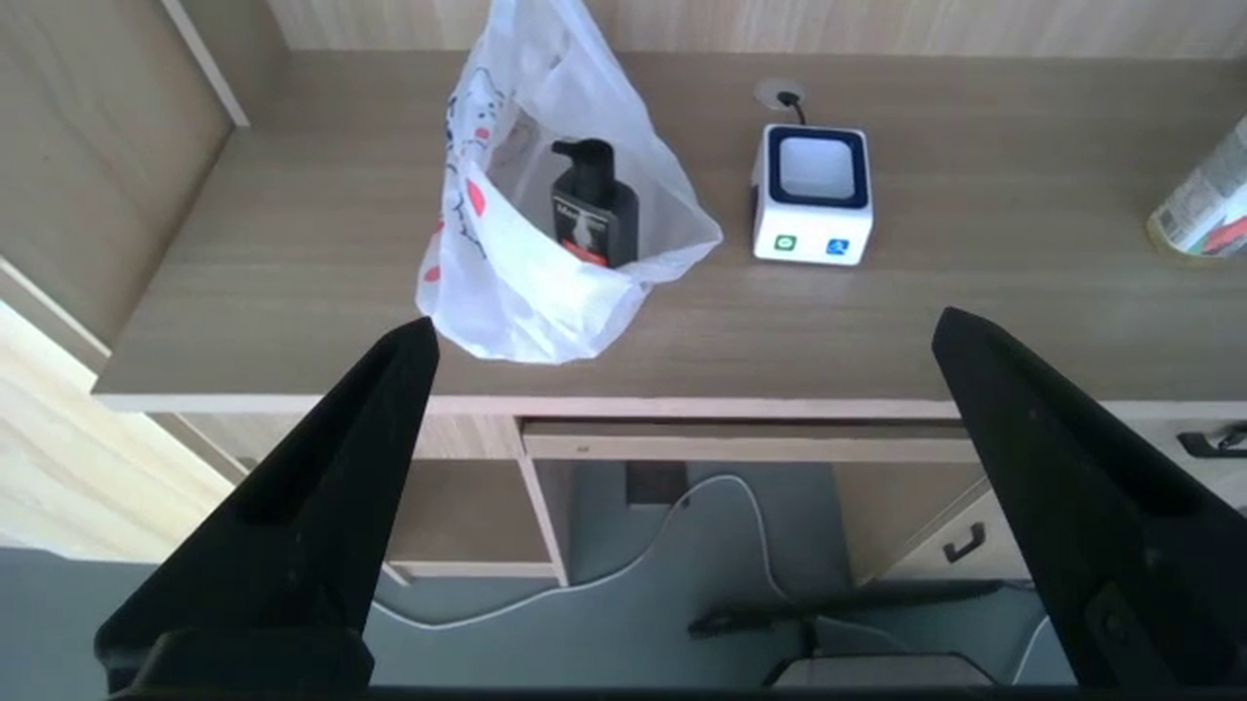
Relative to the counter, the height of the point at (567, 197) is 3.9 inches.
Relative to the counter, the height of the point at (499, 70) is 5.7 inches.
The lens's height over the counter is 17.2 inches.
